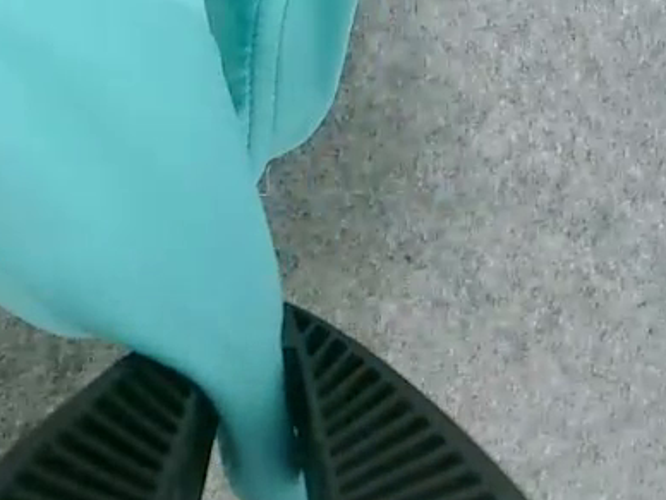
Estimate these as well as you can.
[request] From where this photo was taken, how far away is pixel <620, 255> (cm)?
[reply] Approx. 35.7cm
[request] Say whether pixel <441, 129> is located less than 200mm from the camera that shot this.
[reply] No
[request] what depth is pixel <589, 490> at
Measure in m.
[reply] Approx. 0.372m
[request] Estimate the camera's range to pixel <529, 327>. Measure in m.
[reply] Approx. 0.336m
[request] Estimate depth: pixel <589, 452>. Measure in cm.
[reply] Approx. 36.8cm
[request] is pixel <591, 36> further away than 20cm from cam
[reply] Yes
